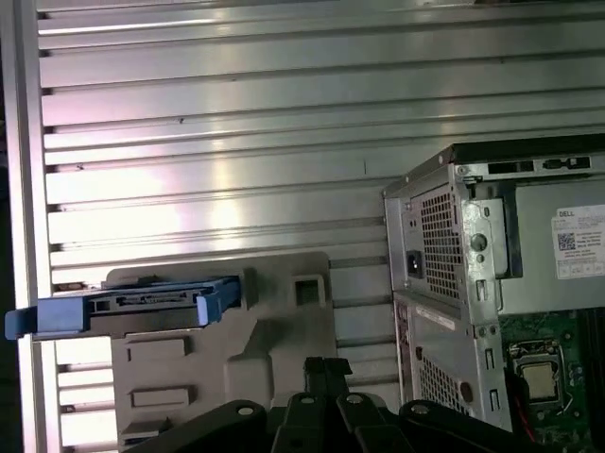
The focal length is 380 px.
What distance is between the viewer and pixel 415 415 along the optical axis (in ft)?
0.357

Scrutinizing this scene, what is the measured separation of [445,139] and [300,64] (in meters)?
0.168

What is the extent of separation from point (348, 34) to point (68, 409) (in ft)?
1.557

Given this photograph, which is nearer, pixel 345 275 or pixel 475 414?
pixel 475 414

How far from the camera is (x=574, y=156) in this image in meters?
0.213

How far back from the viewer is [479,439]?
0.097 meters

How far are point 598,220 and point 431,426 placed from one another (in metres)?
0.195

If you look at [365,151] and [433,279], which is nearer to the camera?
[433,279]

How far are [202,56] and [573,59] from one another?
0.388 m

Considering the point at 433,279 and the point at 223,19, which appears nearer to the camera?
the point at 433,279

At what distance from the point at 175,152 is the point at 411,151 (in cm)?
24.0

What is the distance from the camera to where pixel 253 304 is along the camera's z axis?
363mm

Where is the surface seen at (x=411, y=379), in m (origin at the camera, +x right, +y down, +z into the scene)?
(0.096, 0.129, 0.324)

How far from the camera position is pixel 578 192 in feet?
0.731

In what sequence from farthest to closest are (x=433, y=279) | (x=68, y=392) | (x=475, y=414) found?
(x=68, y=392) > (x=433, y=279) > (x=475, y=414)

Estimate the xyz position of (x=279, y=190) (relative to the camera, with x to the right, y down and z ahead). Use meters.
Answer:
(-0.022, -0.042, 0.378)

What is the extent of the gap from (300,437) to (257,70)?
14.44 inches

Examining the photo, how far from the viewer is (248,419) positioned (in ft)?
0.340

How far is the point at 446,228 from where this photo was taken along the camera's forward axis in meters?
0.261

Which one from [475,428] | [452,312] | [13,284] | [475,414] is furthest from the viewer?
[13,284]

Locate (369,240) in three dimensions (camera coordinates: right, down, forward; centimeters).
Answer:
(6.8, 0.8, 37.7)

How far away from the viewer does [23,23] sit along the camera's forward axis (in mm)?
380

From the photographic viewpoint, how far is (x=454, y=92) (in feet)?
1.264
